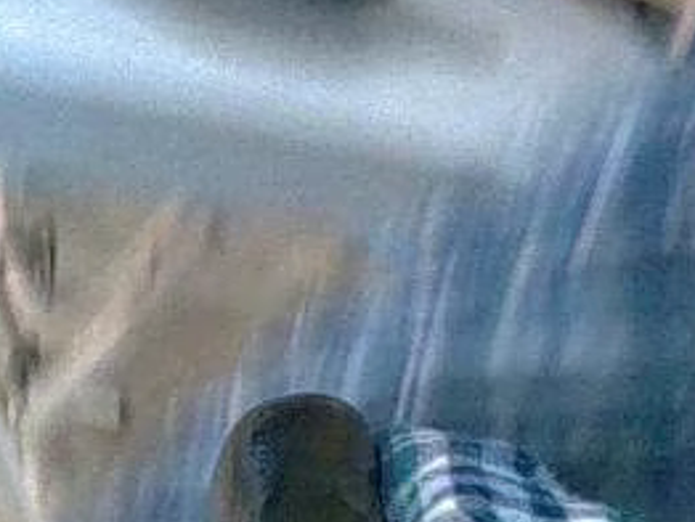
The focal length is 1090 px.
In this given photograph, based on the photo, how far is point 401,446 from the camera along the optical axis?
9.0 centimetres

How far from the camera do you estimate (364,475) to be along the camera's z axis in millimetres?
87

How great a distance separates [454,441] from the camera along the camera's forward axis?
0.291 feet

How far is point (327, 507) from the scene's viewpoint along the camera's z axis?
0.078 m

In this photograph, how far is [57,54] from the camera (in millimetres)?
340

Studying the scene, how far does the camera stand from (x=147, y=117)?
0.363 m

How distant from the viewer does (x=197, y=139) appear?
376mm

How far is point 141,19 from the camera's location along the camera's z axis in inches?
14.84
